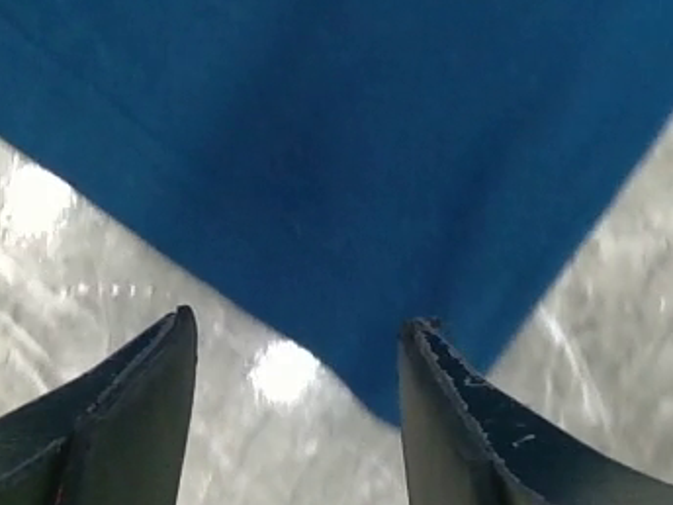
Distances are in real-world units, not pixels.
Calculate the distance from the spot at pixel 429,462 to the spot at pixel 227,445. A rough figure will do.
about 13 centimetres
What's the depth to the spot at pixel 445,65? A rough figure will do.
about 20 centimetres
What's the straight distance from the spot at pixel 165,498 over to the spot at pixel 445,65? A rough figure will do.
about 13 centimetres
Judging from the image, how far is the spot at pixel 548,100 from the spot at pixel 175,429? A rough figure will do.
about 13 centimetres
Which is further into the scene, the spot at pixel 548,100 or the spot at pixel 175,429?
the spot at pixel 548,100
is the spot at pixel 227,445 closer than 31 centimetres to the camera
yes
